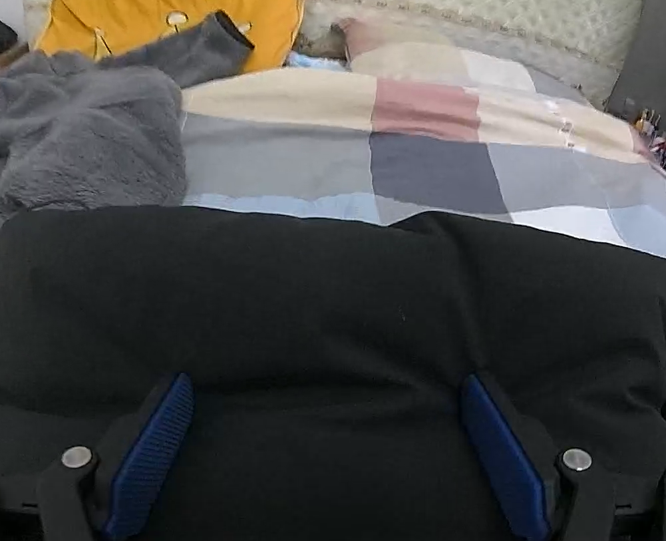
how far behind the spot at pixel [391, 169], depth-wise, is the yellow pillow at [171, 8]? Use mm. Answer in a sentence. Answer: Along the optical axis, the yellow pillow at [171, 8] is offset behind the spot at pixel [391, 169] by 174 mm.
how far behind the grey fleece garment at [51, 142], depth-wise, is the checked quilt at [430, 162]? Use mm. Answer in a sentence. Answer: Along the optical axis, the checked quilt at [430, 162] is offset behind the grey fleece garment at [51, 142] by 210 mm.
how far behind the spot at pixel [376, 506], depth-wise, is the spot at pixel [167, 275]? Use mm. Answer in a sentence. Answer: Along the optical axis, the spot at pixel [167, 275] is offset behind the spot at pixel [376, 506] by 29 mm.
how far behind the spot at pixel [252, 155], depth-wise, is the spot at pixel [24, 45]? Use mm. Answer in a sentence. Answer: Along the optical axis, the spot at pixel [24, 45] is offset behind the spot at pixel [252, 155] by 323 mm.
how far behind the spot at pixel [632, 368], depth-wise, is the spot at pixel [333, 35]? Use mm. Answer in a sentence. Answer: Along the optical axis, the spot at pixel [333, 35] is offset behind the spot at pixel [632, 368] by 746 mm.
